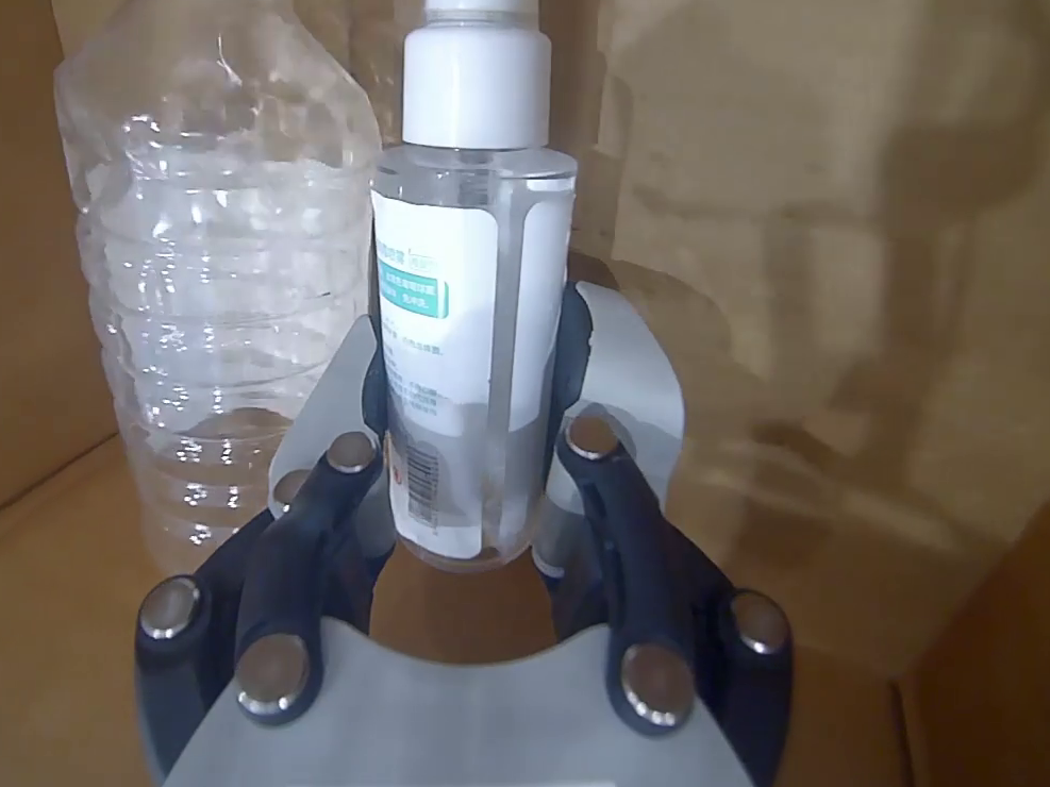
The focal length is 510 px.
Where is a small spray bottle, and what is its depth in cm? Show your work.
Position in the image: (475, 197)
Edges: (373, 186), (571, 206)
Size in the image = √((571 - 373)² + (206 - 186)²) = 199 px
Real size ≈ 3.5 cm
Depth = focal length · real size / size in the image = 510 · 3.5 / 199 = 9.0 cm
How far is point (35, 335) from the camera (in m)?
0.172
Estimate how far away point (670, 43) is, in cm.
9.2
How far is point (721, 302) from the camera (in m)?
0.108
